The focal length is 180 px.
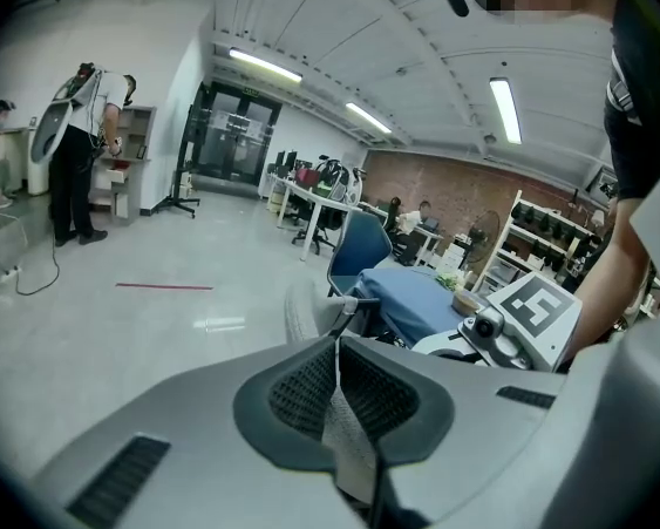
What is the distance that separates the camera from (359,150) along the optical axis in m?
5.014

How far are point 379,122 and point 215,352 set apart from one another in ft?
14.223

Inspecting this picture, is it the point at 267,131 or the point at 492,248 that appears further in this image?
the point at 267,131

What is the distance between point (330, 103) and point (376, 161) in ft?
7.387

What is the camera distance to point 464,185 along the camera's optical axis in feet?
9.813

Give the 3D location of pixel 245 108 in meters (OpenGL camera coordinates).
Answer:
(-2.179, 3.873, -3.274)

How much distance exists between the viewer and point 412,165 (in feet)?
12.898

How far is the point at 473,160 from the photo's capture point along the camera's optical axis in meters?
2.714

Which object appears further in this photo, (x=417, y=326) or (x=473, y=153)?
(x=473, y=153)

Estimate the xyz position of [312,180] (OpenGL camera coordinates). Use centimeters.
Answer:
(-21.3, 99.1, -194.2)

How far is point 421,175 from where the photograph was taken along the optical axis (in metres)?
3.774

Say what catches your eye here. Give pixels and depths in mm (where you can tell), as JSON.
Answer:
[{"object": "wide shiny grey floor", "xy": [104, 329]}, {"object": "brick wall", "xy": [431, 181], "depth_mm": 3578}, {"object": "cable", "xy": [56, 277]}]

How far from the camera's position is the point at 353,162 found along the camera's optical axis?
5.151 metres

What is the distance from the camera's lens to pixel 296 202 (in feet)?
10.100

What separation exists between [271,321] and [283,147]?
4743 mm

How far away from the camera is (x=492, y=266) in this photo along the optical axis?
87.76 inches

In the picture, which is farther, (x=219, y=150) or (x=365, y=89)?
(x=219, y=150)

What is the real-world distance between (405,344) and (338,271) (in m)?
0.618
